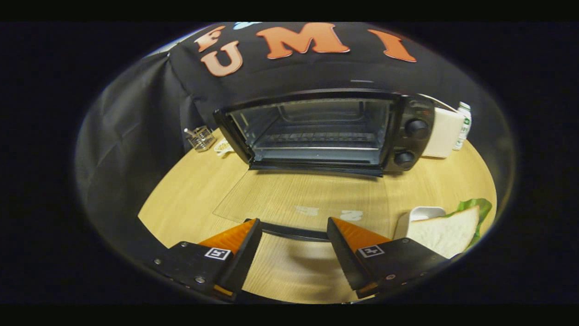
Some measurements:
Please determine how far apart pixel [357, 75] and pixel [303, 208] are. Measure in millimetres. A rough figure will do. About 610 mm
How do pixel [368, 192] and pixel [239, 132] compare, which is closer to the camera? Pixel [368, 192]
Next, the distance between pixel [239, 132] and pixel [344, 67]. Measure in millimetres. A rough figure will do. About 531 mm
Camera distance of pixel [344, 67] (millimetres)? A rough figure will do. About 468 mm
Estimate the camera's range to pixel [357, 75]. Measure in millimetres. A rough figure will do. About 478 mm
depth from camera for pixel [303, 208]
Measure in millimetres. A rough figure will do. About 264 mm
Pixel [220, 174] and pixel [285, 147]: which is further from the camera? Pixel [220, 174]
